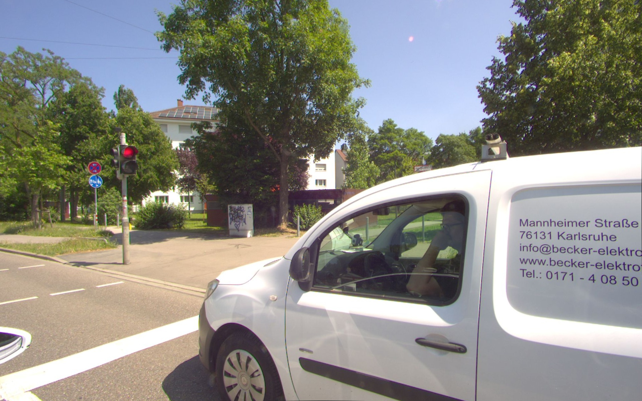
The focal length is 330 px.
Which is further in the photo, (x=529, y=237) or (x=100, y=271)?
(x=100, y=271)

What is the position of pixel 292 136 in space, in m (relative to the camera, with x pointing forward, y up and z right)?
(15.43, 3.16, -1.35)

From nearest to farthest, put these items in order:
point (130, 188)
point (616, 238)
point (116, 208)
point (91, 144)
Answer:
point (616, 238) → point (116, 208) → point (130, 188) → point (91, 144)

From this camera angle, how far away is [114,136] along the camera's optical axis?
95.5 ft

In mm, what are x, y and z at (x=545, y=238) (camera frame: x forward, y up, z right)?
(1405, -130, 958)

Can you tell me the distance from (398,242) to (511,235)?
1857 millimetres

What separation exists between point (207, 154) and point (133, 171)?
8000 millimetres

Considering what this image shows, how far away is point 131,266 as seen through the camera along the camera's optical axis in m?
8.39

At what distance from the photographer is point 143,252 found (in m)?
10.4

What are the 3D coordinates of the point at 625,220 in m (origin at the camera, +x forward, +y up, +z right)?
(1.33, -0.05, 1.23)

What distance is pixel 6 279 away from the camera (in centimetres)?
702

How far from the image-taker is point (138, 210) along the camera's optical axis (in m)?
19.9

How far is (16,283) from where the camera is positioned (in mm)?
6605

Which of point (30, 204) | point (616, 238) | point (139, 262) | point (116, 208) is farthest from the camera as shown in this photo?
point (30, 204)

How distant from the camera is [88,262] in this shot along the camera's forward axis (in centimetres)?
901

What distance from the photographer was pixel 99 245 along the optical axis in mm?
11157

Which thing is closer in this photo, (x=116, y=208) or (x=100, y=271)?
(x=100, y=271)

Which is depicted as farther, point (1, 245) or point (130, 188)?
point (130, 188)

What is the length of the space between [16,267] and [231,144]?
992 centimetres

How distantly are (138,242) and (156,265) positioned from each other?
17.0ft

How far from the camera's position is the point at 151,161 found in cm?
2926

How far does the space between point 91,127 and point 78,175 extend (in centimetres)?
630

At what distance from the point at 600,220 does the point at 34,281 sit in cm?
911
